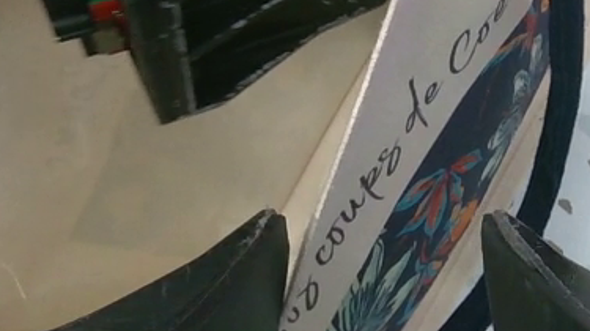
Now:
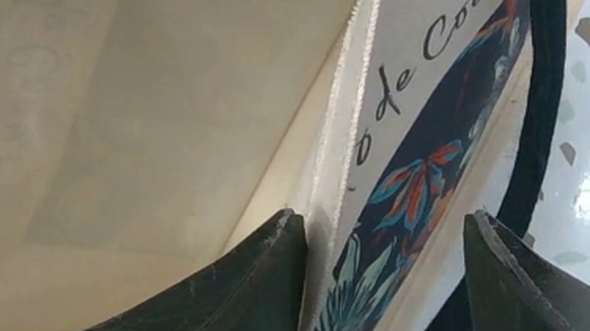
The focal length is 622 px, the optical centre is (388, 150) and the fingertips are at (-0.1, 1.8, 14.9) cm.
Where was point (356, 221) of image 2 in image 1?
[382, 227]
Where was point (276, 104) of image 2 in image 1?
[310, 117]
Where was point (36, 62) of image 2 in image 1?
[86, 72]
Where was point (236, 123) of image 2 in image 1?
[273, 135]
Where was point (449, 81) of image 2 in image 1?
[472, 94]
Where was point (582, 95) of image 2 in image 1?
out of view
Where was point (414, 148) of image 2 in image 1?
[438, 159]
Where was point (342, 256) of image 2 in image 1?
[367, 260]
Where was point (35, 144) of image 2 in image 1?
[82, 148]
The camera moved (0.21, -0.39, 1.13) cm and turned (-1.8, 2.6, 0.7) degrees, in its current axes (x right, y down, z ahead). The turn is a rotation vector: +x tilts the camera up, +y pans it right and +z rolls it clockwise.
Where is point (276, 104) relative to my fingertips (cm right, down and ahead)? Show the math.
In image 1: (310, 117)
Lens distortion: small
Without the rotation = (310, 117) rotated by (1.8, -2.6, -0.7) degrees = (280, 98)
Disparity in y = 98 - 104 = -6 px, too small to triangulate
Estimated depth ~ 39.6 cm
Right of the camera = (x - centre x) * depth / focal length = (276 - 388) * 39.6 / 622 = -7.1 cm
Down from the camera = (y - centre y) * depth / focal length = (104 - 150) * 39.6 / 622 = -2.9 cm
Offset = (right, down, depth) - fingertips = (-7.1, -2.9, 39.6) - (-0.1, 1.8, 14.9) = (-7.0, -4.7, 24.7) cm
Would closing now pinch that exact spot? no
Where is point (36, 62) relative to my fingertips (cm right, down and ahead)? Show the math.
In image 1: (86, 72)
Lens distortion: too large to triangulate
Estimated depth ~ 24.5 cm
Right of the camera = (x - centre x) * depth / focal length = (36 - 388) * 24.5 / 622 = -13.9 cm
Down from the camera = (y - centre y) * depth / focal length = (62 - 150) * 24.5 / 622 = -3.5 cm
Offset = (right, down, depth) - fingertips = (-13.9, -3.5, 24.5) - (-0.1, 1.8, 14.9) = (-13.8, -5.3, 9.6) cm
Would closing now pinch that exact spot? no
